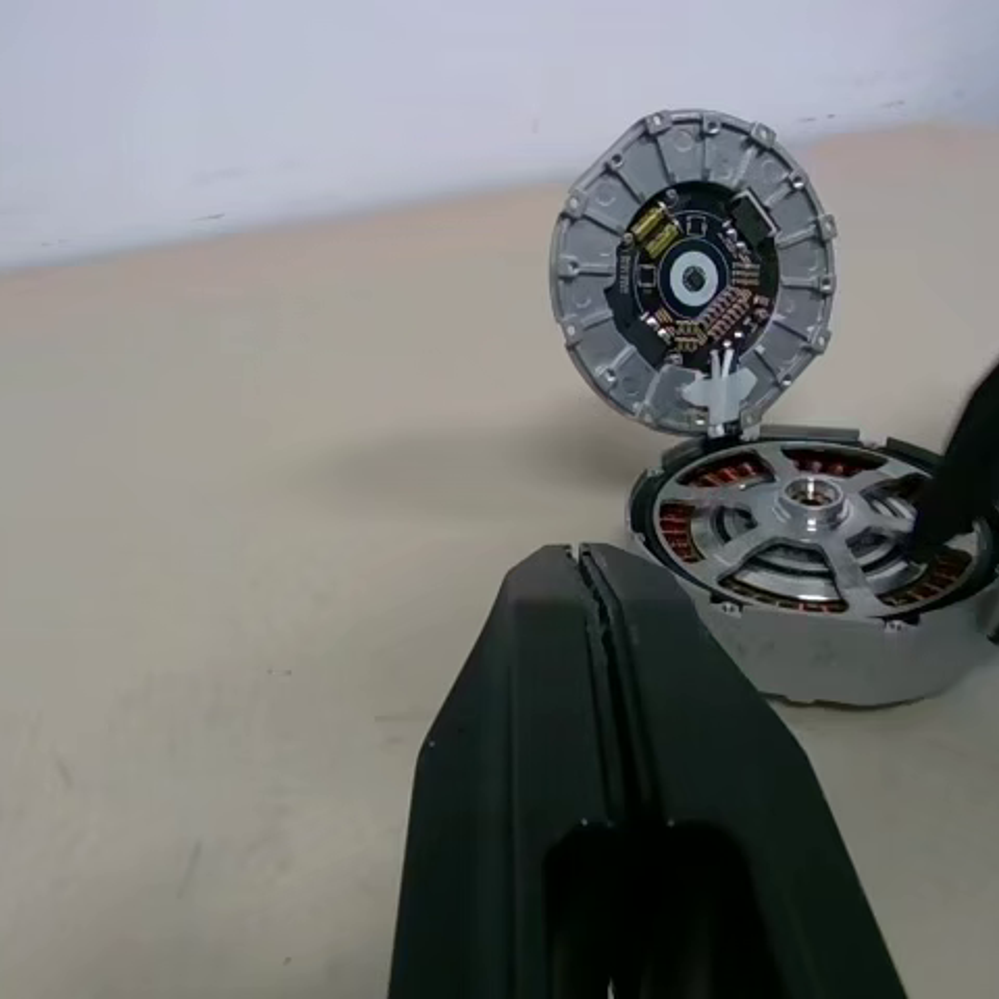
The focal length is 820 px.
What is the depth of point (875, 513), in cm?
21.0
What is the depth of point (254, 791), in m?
0.180
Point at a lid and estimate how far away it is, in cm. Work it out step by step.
Pixel: (689, 254)
Opposite edges: (686, 434), (697, 111)
Span in pixels = √((697 − 686)² + (434 − 111)²) = 323 px
True span ≈ 8.9 cm
Depth = focal length × true span ÷ span in pixels = 820 × 8.9 ÷ 323 = 22.6 cm
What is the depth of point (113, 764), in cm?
19.0
